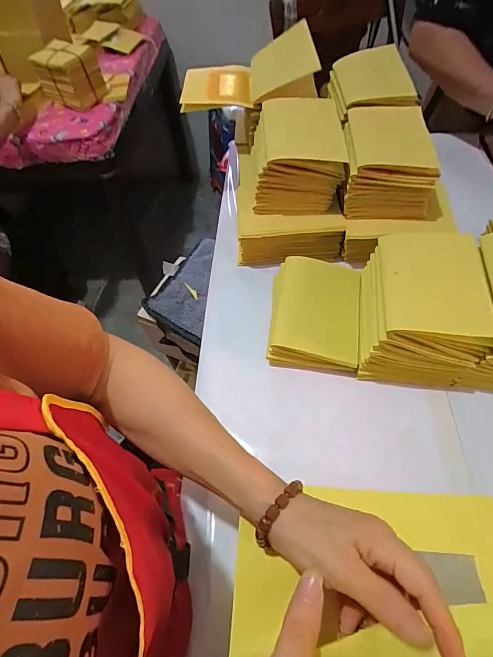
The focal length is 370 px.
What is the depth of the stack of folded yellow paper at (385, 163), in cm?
57.6
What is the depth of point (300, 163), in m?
0.544
